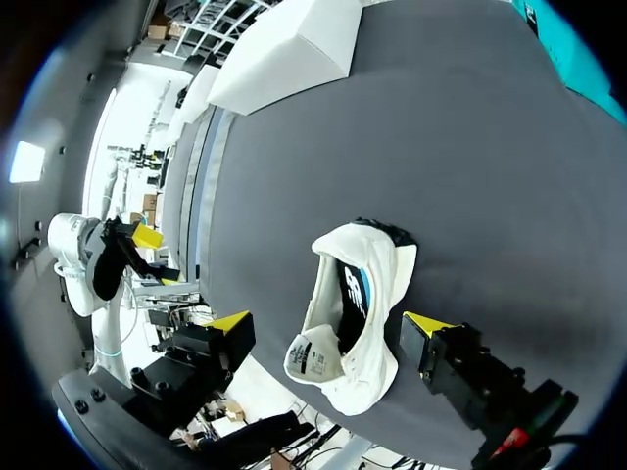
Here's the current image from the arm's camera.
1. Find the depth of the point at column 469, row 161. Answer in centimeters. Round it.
It's about 19 cm away.
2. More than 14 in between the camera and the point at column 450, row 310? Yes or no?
No
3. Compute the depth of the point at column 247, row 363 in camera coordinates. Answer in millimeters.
The depth is 2033 mm.
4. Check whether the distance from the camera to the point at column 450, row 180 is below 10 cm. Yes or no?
No
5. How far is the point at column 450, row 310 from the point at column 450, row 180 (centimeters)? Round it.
Looks like 16 cm.
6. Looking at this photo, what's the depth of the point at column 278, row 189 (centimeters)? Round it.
Around 39 cm.
